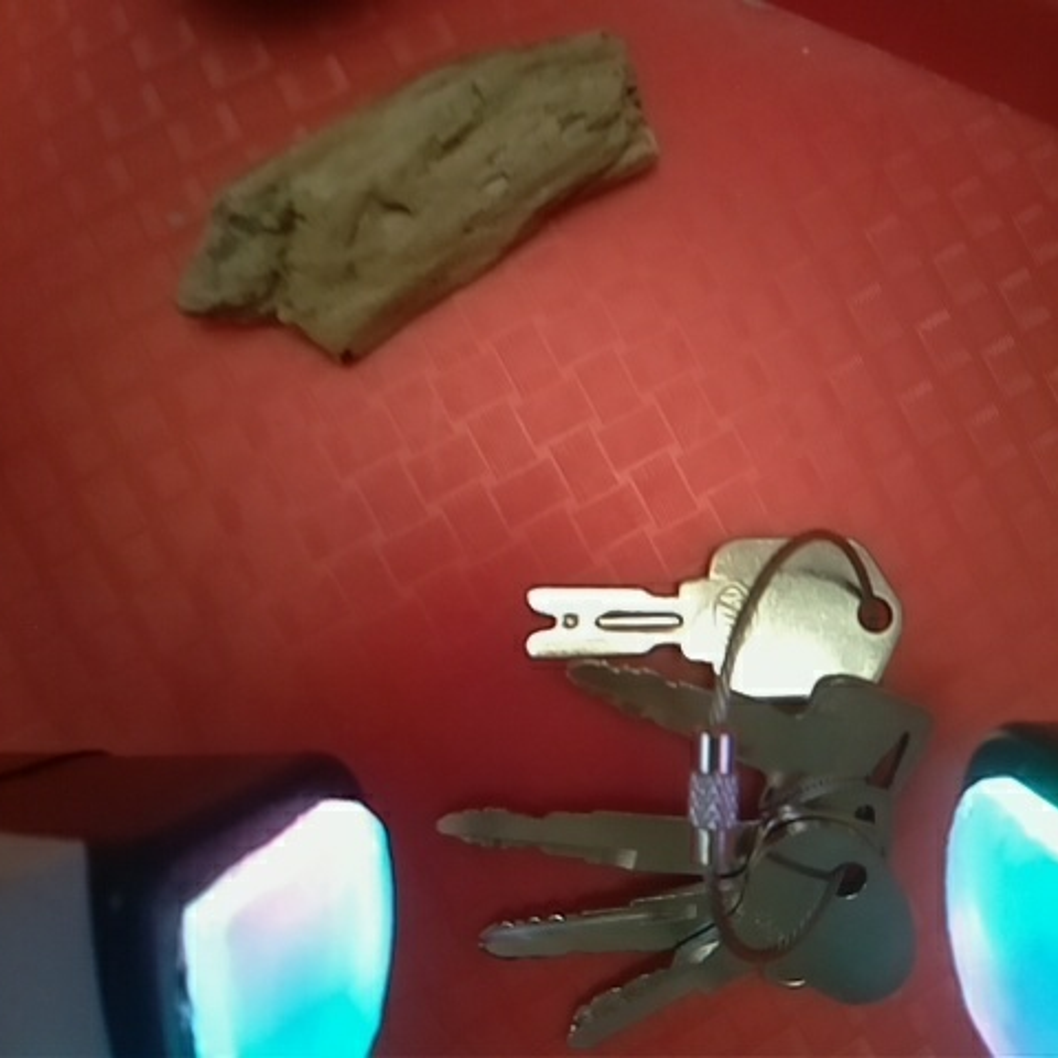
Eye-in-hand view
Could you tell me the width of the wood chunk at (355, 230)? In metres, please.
Around 0.023 m, I'd say.
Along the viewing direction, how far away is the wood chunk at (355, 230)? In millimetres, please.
Approximately 84 mm.
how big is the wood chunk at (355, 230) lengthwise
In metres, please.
Best guess, 0.061 m.
